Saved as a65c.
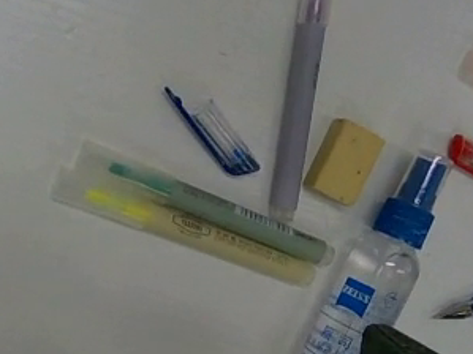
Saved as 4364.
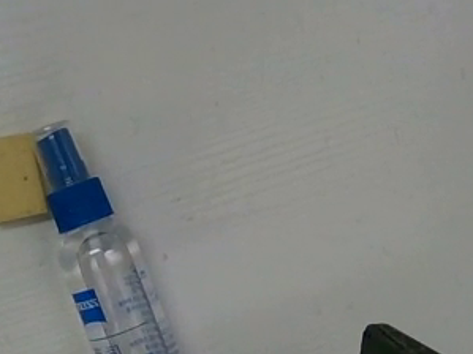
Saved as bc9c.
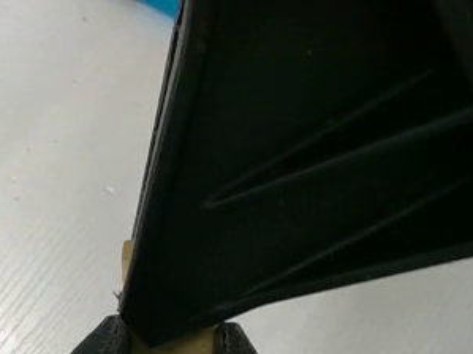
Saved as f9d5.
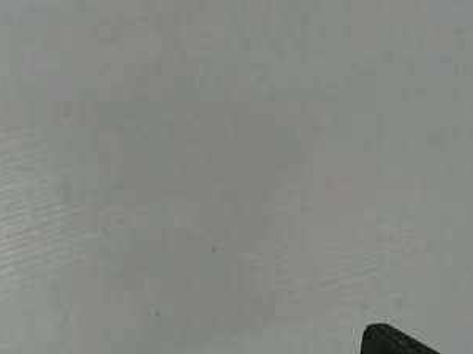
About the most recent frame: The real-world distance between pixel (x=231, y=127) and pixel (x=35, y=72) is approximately 9.6 cm.
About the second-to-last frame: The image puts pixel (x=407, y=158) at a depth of 10.6 cm.
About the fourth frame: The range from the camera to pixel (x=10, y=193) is 27.3 cm.
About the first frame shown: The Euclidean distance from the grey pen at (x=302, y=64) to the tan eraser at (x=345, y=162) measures 4.4 cm.
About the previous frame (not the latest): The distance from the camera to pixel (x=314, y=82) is 10.0 cm.
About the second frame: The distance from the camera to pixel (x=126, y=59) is 26.8 cm.
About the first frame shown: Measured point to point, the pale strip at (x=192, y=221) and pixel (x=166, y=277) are 2.6 cm apart.
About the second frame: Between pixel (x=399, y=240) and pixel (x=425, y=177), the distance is 3.4 cm.
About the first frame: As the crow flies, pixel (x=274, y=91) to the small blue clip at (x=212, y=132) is 3.1 cm.
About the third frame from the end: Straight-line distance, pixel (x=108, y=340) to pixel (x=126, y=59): 11.8 cm.
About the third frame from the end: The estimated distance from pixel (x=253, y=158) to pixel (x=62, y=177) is 8.9 cm.
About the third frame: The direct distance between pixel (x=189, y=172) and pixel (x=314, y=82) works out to 2.5 cm.
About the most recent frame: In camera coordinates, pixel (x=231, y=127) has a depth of 30.5 cm.
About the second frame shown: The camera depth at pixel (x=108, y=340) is 22.6 cm.
